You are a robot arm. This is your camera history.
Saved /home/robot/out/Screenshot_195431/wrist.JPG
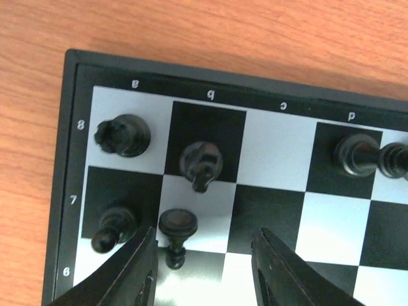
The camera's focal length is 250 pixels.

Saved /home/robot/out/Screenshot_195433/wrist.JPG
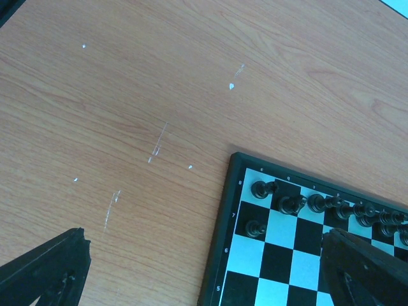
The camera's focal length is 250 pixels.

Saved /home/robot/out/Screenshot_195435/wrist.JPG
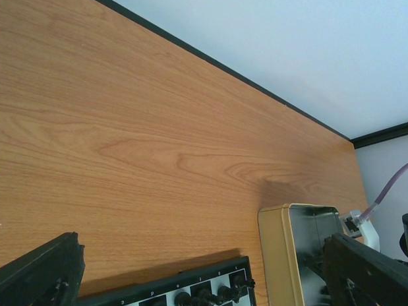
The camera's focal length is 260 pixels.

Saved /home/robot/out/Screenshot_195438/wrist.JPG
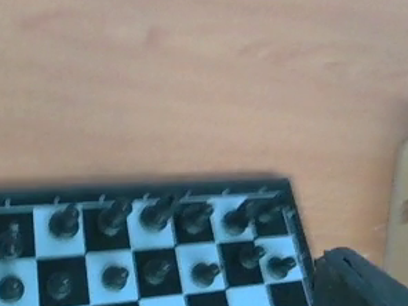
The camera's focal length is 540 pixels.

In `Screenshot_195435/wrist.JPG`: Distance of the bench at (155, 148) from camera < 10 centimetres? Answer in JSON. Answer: {"result": false}
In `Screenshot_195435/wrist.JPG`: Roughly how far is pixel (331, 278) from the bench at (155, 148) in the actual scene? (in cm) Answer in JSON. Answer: {"result_cm": 26.9}
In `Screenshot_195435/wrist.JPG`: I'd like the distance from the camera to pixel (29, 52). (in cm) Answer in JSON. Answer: {"result_cm": 26.5}
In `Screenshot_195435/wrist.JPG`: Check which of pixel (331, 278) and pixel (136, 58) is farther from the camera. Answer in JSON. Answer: {"result": "pixel (136, 58)"}
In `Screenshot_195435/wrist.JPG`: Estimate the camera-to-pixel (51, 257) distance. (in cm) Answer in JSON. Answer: {"result_cm": 7.9}
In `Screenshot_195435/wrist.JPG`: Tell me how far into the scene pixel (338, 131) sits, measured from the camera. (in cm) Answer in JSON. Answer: {"result_cm": 82.7}
